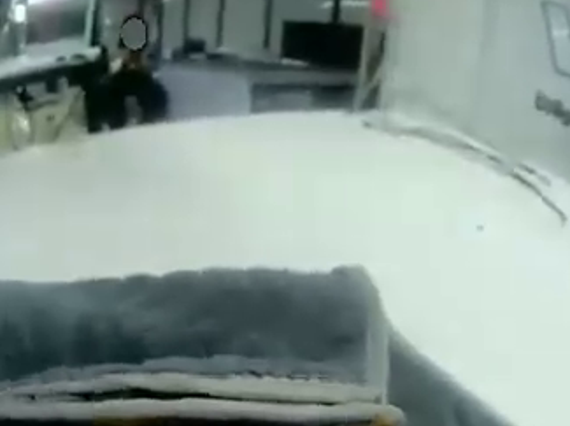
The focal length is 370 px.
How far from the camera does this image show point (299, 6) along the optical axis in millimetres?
3548

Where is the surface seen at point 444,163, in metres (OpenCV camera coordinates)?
(0.262, -0.084, 0.567)

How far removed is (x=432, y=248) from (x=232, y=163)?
239 millimetres

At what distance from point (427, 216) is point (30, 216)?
1.214 feet

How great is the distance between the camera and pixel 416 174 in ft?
1.584

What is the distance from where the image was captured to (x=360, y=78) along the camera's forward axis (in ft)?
8.366

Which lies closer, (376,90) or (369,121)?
(369,121)

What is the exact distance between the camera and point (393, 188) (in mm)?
417

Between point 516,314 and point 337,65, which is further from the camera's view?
point 337,65

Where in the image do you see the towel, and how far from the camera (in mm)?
(102,335), 116 mm

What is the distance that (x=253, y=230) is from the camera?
28.6 centimetres

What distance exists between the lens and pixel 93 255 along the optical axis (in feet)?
0.748

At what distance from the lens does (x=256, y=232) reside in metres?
0.284

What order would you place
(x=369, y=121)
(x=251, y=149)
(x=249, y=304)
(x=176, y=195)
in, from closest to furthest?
(x=249, y=304), (x=176, y=195), (x=251, y=149), (x=369, y=121)

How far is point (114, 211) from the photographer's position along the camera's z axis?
28.9cm

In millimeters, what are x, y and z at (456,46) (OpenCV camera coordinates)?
(1164, -1114, 2110)

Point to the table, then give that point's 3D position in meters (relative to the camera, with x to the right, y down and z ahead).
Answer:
(348, 202), at (0.062, -0.011, 0.360)

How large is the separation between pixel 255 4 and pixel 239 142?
162.49 inches

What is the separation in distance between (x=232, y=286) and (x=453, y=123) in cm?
253.4
